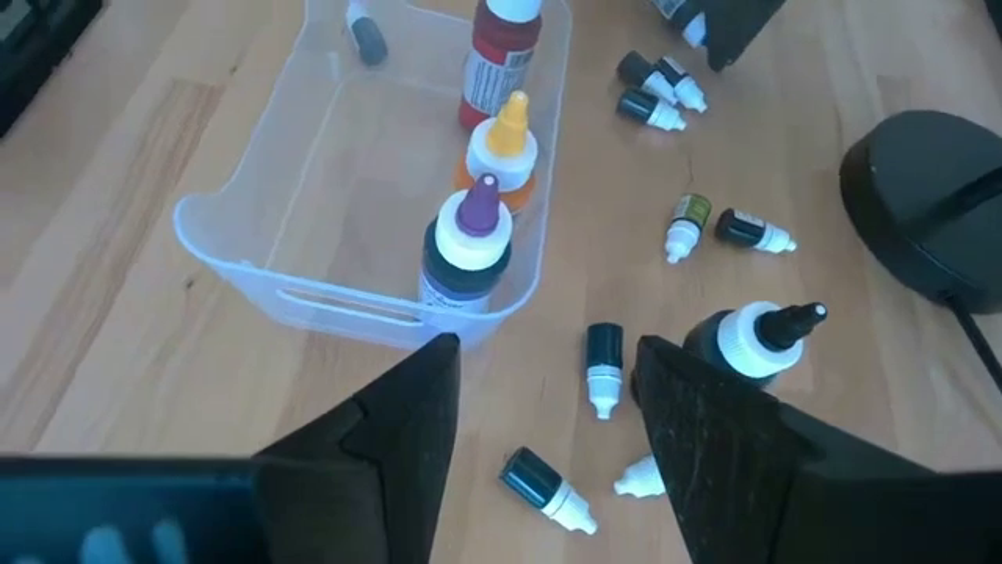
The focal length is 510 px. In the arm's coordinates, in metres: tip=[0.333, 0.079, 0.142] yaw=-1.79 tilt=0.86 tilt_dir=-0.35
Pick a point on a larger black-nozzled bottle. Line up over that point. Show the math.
Larger black-nozzled bottle: pixel (752, 340)
Going straight down, the gripper lands at: (470, 472)
Error right in the picture ≈ 0.095 m
Error up in the picture ≈ 0.035 m
Picture right, in the arm's axes = (cos(yaw), sin(yaw)) = (cos(-1.79), sin(-1.79)) = (-0.217, -0.976)
Picture up, in the arm's axes = (-sin(yaw), cos(yaw)) = (0.976, -0.217)
Move = error right × picture right + error up × picture up = 0.095 × (-0.217, -0.976) + 0.035 × (0.976, -0.217) = (0.014, -0.100) m
Goal = tip + move = (0.333, 0.079) + (0.014, -0.100) = (0.347, -0.021) m
Distance to move = √(0.014² + (-0.100)²) = 0.101 m
Lined up before moving (within 0.02 m)? 0.101 ≥ 0.02, so no
